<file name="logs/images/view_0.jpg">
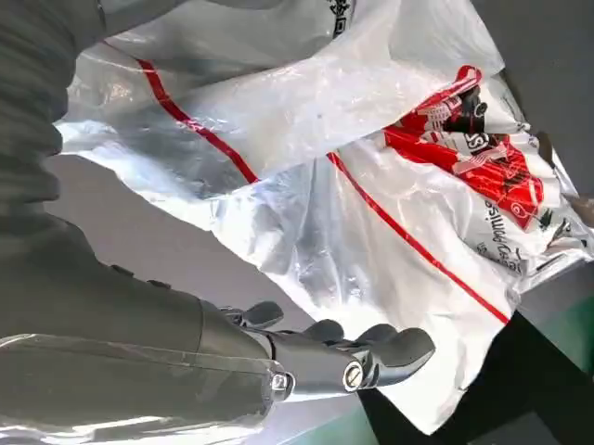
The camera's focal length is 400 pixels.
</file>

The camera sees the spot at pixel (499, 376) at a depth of 30.0 centimeters.
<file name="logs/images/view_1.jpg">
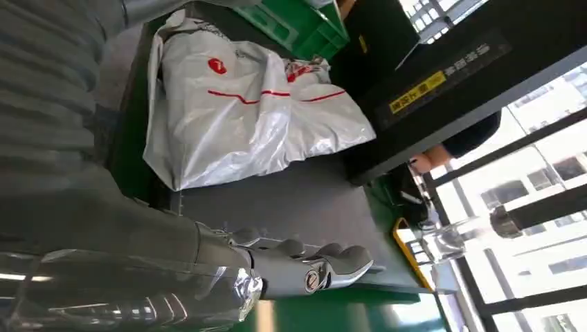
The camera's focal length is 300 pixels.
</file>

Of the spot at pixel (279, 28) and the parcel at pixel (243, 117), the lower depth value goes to the parcel at pixel (243, 117).
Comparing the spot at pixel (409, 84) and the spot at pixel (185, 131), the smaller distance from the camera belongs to the spot at pixel (185, 131).
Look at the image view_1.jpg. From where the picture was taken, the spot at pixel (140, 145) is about 32.1 centimeters away.
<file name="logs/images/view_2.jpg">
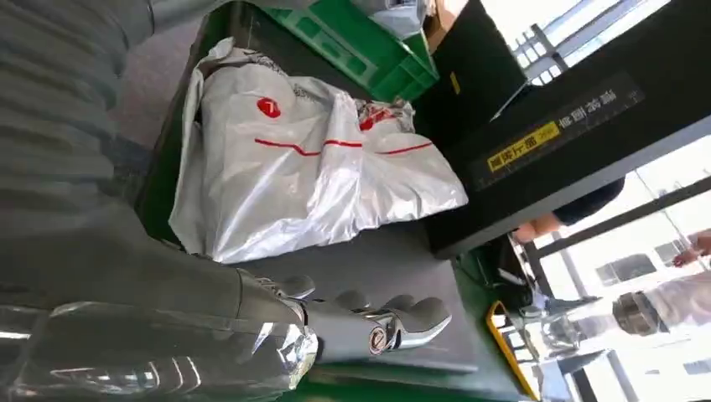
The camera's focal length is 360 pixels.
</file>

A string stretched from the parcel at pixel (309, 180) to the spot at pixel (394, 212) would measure 13.6 centimeters.
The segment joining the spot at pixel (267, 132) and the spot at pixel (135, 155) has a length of 108.3 centimeters.
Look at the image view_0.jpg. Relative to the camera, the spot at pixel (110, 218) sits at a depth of 24.6 centimeters.
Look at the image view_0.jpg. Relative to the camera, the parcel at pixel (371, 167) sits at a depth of 21.8 centimeters.
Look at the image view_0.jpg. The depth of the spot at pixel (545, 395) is 27.6 centimeters.
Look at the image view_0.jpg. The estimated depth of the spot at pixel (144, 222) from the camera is 25.1 centimeters.
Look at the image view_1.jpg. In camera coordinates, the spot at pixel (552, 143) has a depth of 320.8 centimeters.
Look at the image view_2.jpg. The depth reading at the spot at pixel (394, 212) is 39.3 centimeters.
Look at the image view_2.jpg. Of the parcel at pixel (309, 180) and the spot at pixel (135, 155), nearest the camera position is the parcel at pixel (309, 180).
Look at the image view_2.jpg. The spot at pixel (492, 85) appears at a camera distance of 72.8 centimeters.
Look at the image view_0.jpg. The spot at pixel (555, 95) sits 27.0 centimeters from the camera.
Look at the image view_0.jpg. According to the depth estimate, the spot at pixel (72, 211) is 24.0 centimeters from the camera.
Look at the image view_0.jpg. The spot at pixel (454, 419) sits 28.3 centimeters from the camera.
